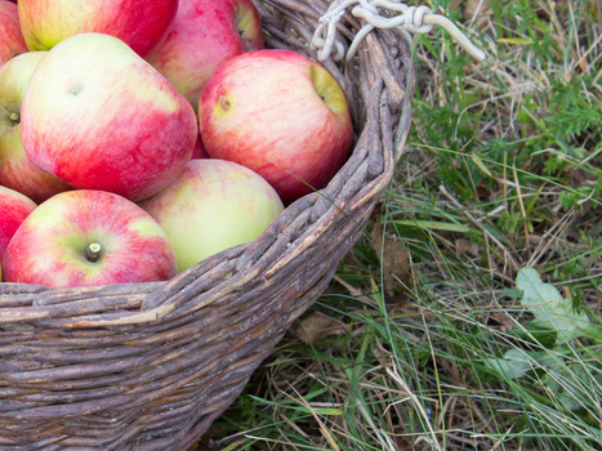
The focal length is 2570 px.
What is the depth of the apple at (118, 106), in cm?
103.8
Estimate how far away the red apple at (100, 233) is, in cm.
101.5
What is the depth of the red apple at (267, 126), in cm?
107.5
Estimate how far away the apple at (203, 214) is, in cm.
105.2
